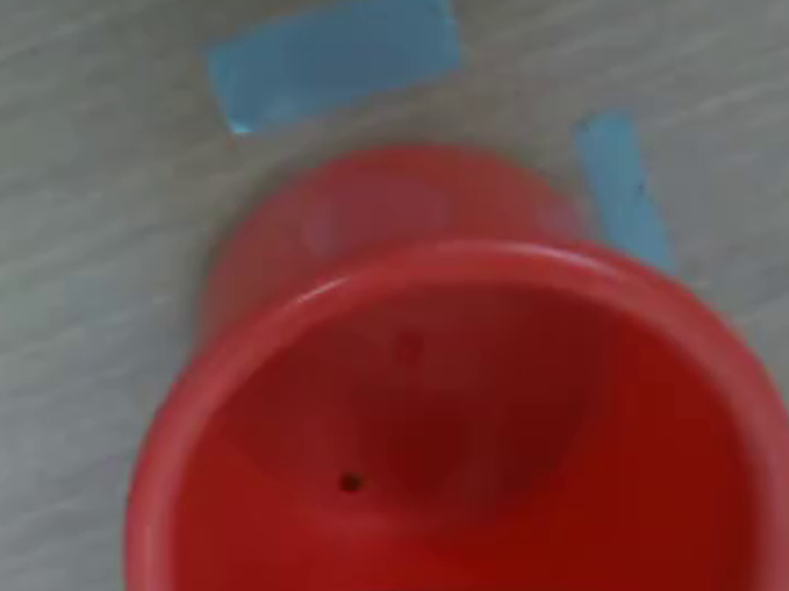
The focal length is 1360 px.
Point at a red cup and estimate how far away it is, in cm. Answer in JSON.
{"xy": [435, 395], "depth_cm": 26.0}
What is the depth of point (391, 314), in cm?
25.4
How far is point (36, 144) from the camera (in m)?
0.248
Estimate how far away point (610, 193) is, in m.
0.253
